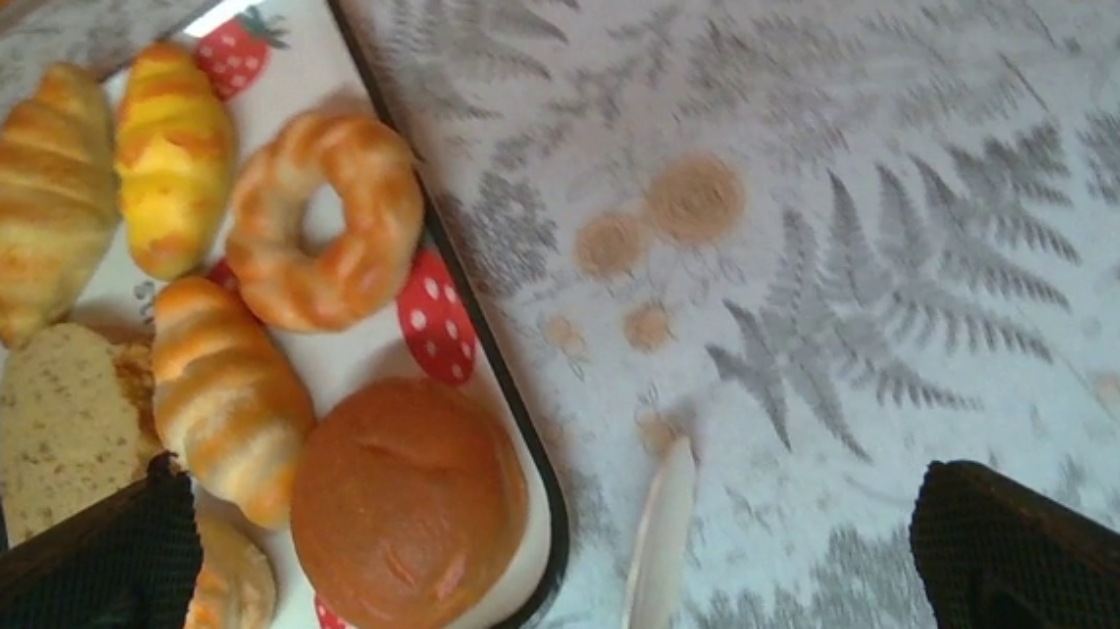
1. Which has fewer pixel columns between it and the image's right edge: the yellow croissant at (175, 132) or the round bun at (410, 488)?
The round bun
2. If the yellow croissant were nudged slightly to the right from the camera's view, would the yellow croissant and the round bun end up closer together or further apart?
Closer together
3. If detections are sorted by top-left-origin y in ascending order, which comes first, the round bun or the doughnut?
The doughnut
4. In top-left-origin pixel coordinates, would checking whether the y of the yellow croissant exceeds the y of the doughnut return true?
No
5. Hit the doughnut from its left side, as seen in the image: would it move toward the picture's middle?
Yes
